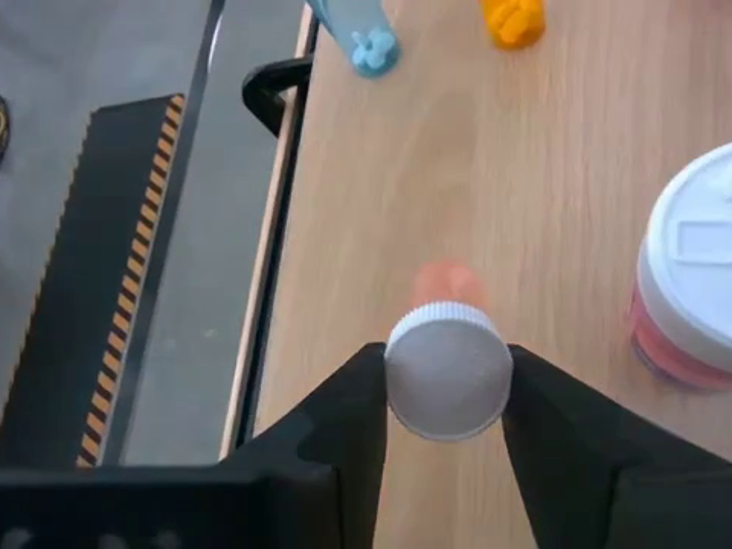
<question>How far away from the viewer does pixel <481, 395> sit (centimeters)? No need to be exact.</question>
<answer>Seen from the camera, pixel <481, 395> lies at a depth of 10 centimeters.</answer>
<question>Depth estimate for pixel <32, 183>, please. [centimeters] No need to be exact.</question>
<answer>The distance from the camera to pixel <32, 183> is 214 centimeters.</answer>
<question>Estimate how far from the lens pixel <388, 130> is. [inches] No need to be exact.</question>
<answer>The range from the camera to pixel <388, 130> is 8 inches.</answer>
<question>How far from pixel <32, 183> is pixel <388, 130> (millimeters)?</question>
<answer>From pixel <388, 130> to pixel <32, 183> it is 2400 millimeters.</answer>
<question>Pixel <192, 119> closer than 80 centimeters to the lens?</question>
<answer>no</answer>
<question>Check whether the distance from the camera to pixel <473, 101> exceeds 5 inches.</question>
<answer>yes</answer>
